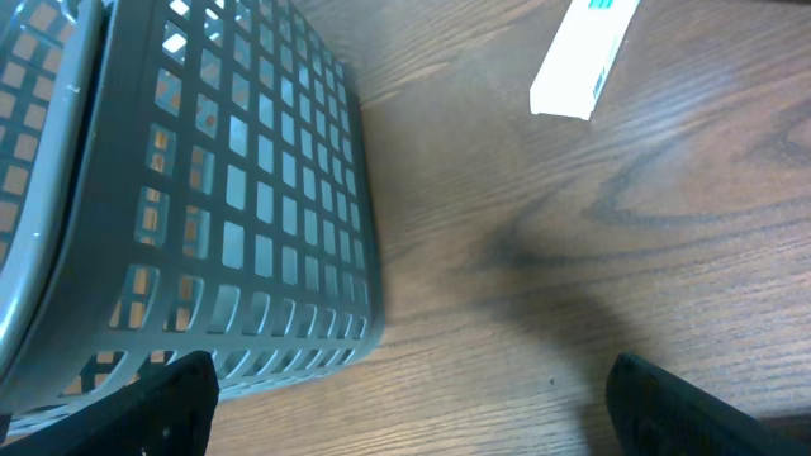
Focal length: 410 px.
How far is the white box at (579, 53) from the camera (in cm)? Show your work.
True size ~ 5.3 cm
Edge pixels: (552, 42), (611, 67)
Apparent size = sqrt((611 - 552)**2 + (67 - 42)**2) = 64 px
Depth = focal length * true size / apparent size = 410 * 5.3 / 64 = 34.0 cm
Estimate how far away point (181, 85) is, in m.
0.204
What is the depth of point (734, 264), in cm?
26.1
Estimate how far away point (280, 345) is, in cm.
24.0
